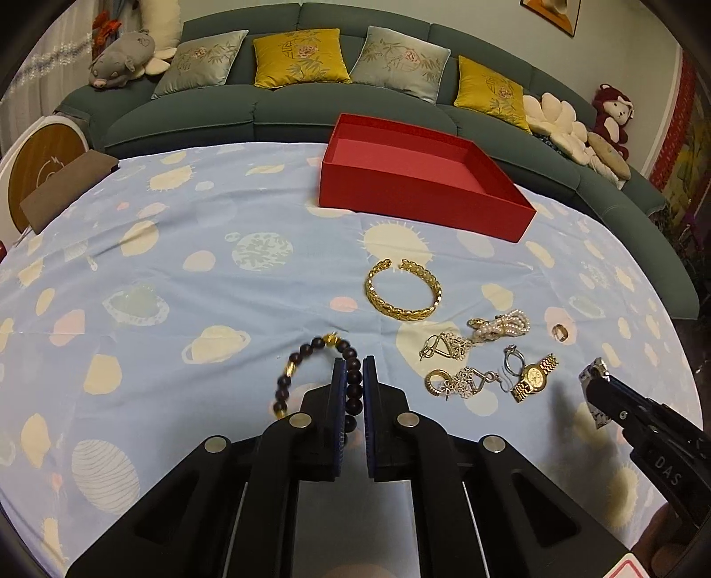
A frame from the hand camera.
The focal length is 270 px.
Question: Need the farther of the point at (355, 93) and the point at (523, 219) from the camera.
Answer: The point at (355, 93)

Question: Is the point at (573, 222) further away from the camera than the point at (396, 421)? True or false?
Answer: True

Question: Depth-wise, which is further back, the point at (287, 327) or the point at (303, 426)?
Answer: The point at (287, 327)

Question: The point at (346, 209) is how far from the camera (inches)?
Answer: 10.5 inches

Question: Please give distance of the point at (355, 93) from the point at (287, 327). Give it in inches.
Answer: 39.5 inches

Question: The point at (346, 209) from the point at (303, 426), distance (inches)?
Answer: 9.2 inches

